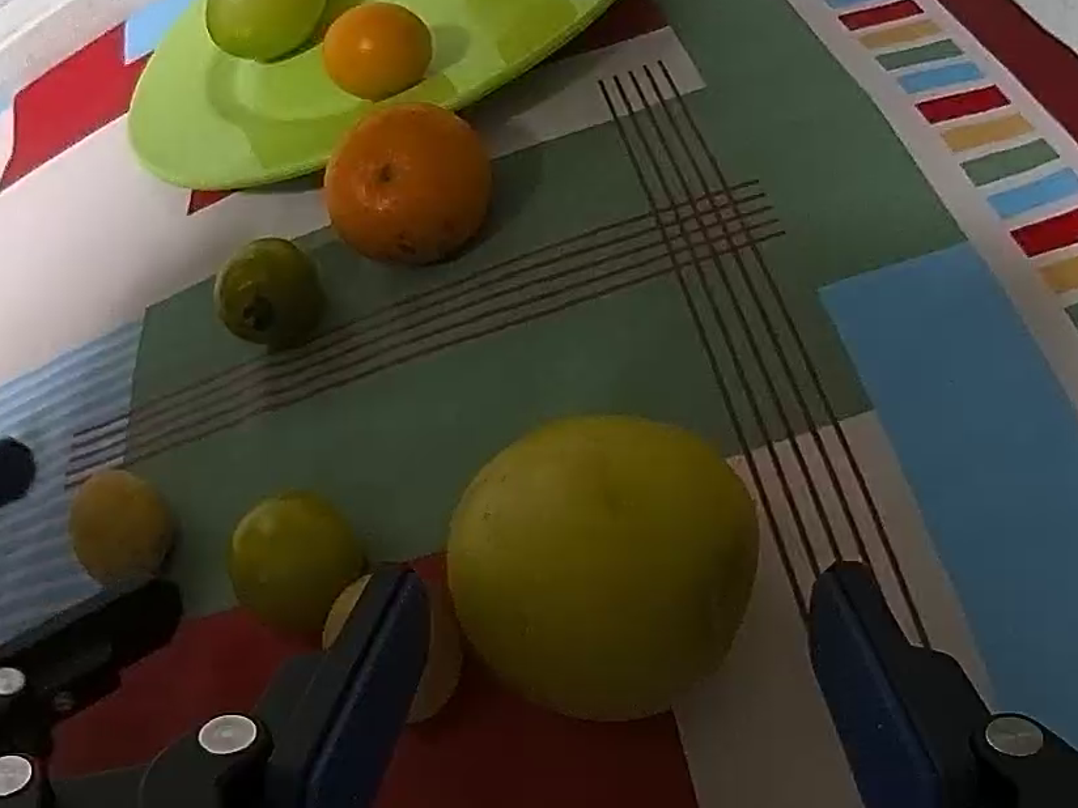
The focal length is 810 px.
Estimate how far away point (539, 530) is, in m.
0.11
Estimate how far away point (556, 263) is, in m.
0.20
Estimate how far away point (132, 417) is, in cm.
20.4
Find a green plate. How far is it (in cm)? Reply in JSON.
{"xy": [213, 139], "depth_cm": 24.9}
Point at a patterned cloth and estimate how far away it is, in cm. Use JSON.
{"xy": [933, 272], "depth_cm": 17.2}
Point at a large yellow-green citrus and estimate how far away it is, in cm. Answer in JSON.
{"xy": [605, 565], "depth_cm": 10.6}
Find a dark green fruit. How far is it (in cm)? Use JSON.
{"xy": [266, 290], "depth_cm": 18.7}
